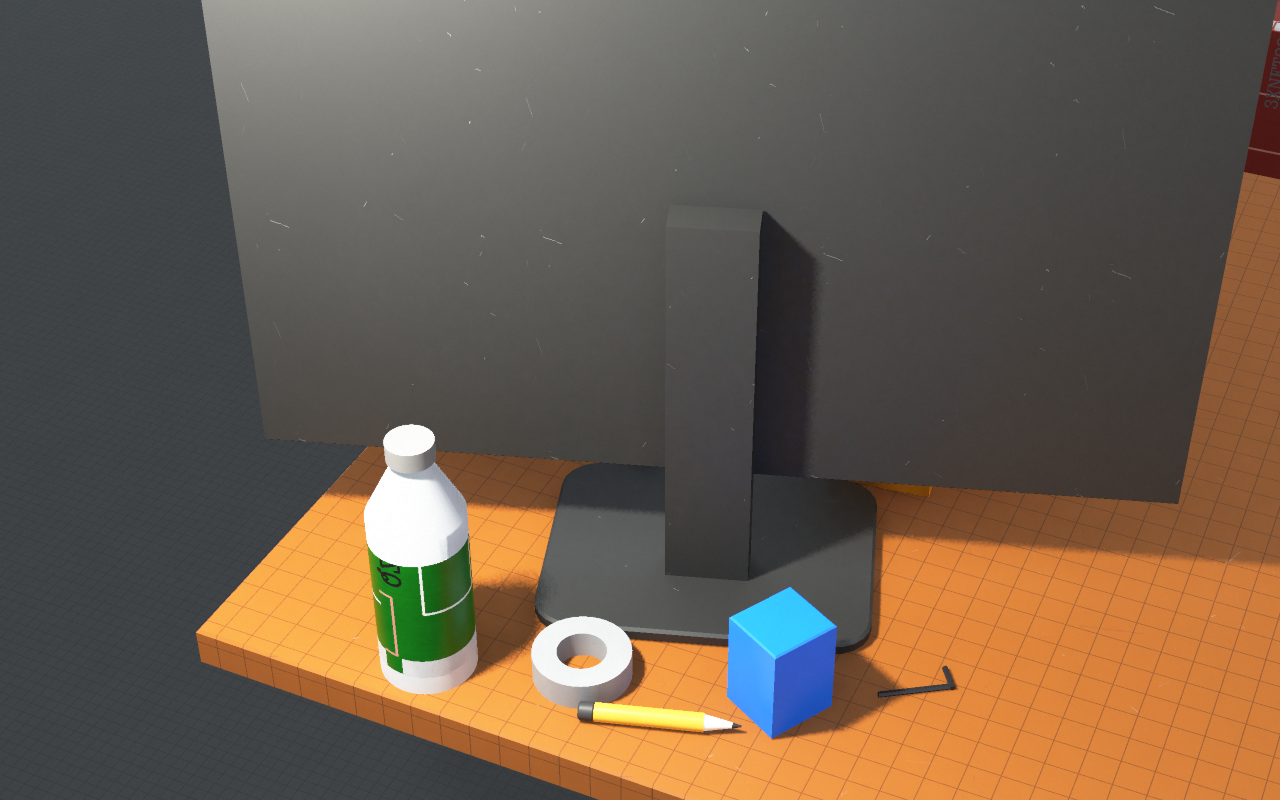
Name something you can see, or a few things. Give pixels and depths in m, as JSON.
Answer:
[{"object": "block", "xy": [781, 661], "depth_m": 1.202}, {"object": "monitor", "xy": [740, 260], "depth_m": 1.191}]

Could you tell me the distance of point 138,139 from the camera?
3.275 m

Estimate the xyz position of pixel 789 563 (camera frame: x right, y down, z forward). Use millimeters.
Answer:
(100, 109, 1353)

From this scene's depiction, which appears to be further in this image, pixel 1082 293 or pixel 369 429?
pixel 369 429

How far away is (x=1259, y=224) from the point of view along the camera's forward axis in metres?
1.711

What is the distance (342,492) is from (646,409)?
259 millimetres

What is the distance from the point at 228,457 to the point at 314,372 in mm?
1336

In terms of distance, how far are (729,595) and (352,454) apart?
1354 millimetres

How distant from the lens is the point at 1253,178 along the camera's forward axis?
1.772 metres

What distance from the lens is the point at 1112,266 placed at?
1.193m

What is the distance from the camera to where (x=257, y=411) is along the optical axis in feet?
8.811

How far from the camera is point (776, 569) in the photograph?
4.422 ft

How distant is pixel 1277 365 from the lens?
154.8 cm

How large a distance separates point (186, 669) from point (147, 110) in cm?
134.9

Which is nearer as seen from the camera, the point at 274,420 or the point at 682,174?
the point at 682,174

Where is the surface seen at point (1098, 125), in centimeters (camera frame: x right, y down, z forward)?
(25.7, -15.4, 114.0)

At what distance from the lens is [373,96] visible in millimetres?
1186
